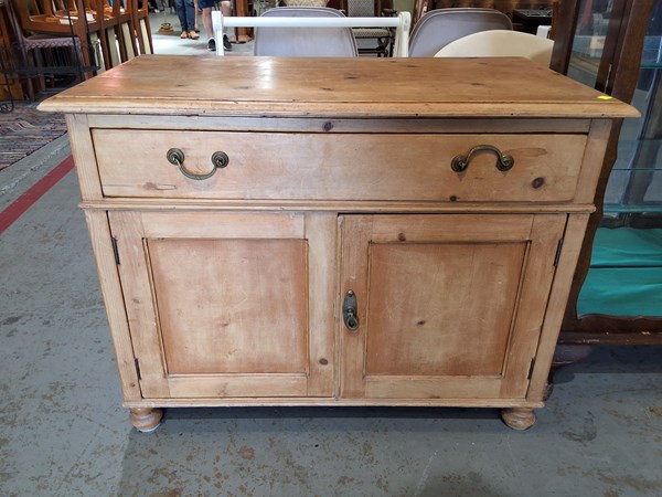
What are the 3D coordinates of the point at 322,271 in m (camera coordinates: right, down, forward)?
(-0.02, 0.05, 1.09)

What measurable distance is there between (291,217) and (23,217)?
6.16 feet

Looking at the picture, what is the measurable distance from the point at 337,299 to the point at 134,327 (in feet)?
1.47

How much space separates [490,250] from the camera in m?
1.08

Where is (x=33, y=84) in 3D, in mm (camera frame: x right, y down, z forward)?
(-2472, -1362, 4336)

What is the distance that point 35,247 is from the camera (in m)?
2.10

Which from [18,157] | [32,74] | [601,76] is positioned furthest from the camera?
[32,74]

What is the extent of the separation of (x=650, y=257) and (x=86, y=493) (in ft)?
5.21

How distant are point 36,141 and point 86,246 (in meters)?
1.64

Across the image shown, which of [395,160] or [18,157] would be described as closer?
[395,160]

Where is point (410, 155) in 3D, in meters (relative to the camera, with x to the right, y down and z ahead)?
(0.15, -0.17, 0.98)

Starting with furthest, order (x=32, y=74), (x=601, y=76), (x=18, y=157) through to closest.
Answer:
1. (x=32, y=74)
2. (x=18, y=157)
3. (x=601, y=76)

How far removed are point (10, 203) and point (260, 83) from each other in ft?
6.51

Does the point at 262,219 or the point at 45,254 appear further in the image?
the point at 45,254

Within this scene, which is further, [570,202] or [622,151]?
[622,151]

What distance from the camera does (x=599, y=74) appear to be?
1138 millimetres

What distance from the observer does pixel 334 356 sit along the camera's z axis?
46.6 inches

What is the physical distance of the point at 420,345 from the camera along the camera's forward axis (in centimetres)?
118

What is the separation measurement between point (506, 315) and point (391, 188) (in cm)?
41

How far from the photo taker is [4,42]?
13.4 feet

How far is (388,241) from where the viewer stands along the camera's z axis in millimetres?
1058

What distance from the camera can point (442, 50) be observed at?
81.0 inches

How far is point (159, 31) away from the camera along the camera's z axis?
8219 millimetres
